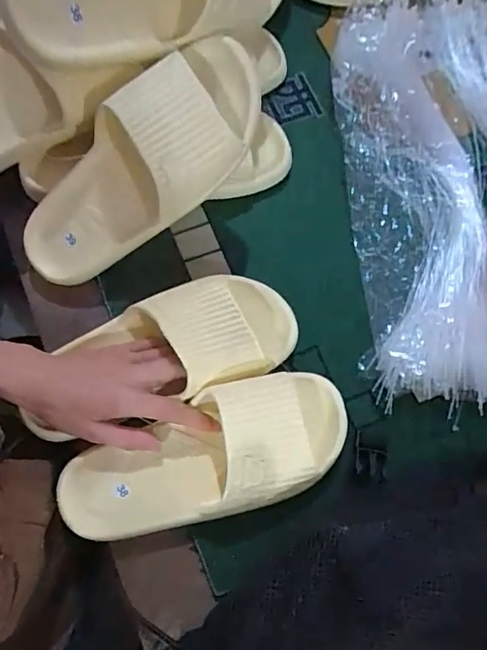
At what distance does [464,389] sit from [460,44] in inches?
16.15

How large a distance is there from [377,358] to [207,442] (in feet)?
0.58

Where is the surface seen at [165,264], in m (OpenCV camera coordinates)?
(-0.079, -0.059, 0.490)

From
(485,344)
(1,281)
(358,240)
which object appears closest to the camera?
(485,344)

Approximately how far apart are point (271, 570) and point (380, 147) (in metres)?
0.43

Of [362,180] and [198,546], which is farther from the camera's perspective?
[362,180]

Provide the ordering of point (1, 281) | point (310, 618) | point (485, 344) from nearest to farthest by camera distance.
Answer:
point (310, 618) < point (485, 344) < point (1, 281)

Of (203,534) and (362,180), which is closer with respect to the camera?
(203,534)

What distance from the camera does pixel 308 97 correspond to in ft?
1.93

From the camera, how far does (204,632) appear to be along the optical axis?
365 mm

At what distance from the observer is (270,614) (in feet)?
1.21

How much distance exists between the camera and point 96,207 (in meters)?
0.45

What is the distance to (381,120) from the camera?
0.56 metres

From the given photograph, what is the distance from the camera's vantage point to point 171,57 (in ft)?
1.33

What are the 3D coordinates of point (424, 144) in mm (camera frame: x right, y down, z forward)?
(187, -186, 552)

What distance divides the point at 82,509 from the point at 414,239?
40.9 centimetres

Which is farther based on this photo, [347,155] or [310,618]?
[347,155]

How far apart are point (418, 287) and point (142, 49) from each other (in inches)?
12.70

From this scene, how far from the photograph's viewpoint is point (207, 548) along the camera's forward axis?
39.5cm

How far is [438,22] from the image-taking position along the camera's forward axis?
0.61 m

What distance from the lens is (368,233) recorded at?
522 mm

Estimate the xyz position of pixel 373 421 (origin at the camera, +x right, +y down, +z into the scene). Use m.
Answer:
(0.117, 0.089, 0.442)
